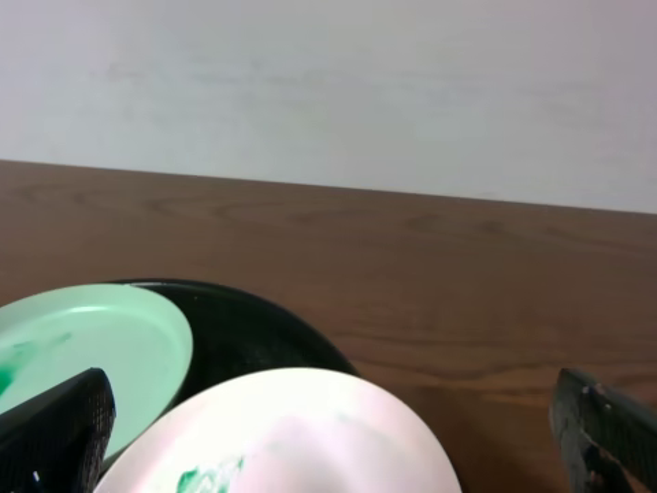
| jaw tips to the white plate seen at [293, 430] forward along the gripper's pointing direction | 12.6 cm |
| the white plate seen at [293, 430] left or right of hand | left |
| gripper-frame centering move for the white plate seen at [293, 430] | left: 2.0 cm, then down: 14.4 cm |
